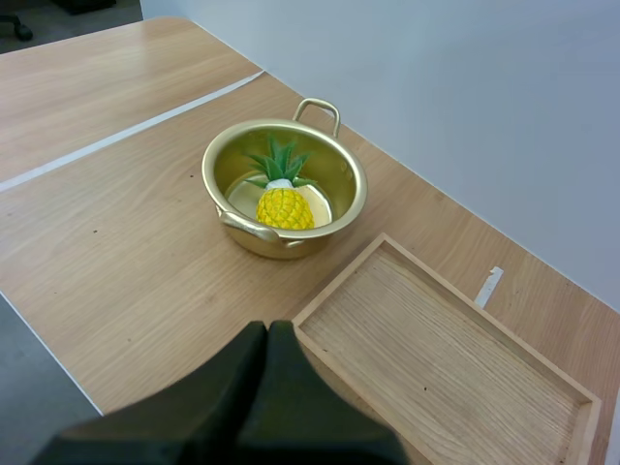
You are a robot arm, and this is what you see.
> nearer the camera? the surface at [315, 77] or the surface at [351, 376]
The surface at [351, 376].
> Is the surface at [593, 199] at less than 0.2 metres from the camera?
No.
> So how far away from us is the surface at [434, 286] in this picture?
0.400 metres.
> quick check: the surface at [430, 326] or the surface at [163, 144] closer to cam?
The surface at [430, 326].
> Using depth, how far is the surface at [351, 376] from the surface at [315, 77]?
0.422 metres.
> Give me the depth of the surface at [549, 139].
0.395 metres.
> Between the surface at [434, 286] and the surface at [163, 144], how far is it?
0.363 metres.
